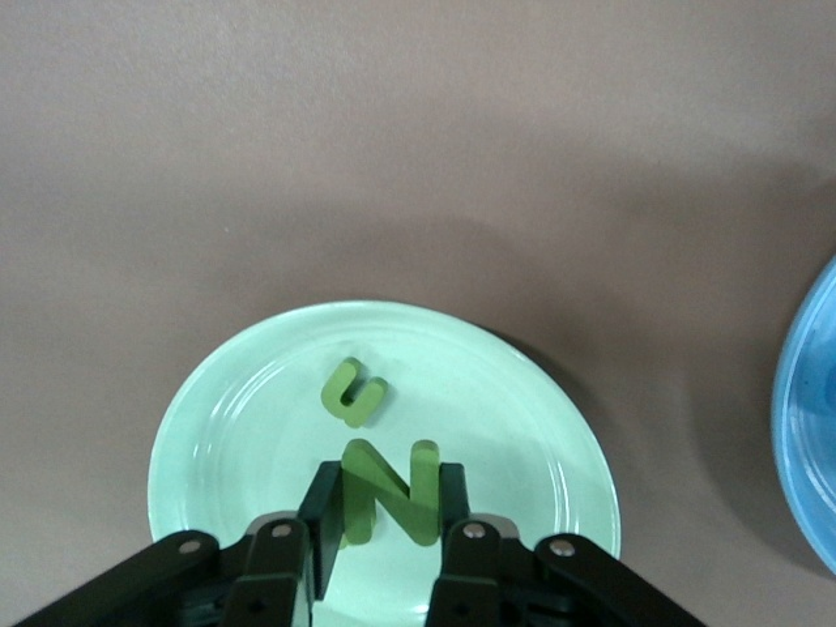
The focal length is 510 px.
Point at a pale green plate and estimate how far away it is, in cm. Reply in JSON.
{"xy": [248, 431], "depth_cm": 22.6}
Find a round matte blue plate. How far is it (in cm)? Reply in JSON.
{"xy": [805, 382], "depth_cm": 18.5}
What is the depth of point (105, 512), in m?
0.252
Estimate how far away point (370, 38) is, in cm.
19.3
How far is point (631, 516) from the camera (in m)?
0.219
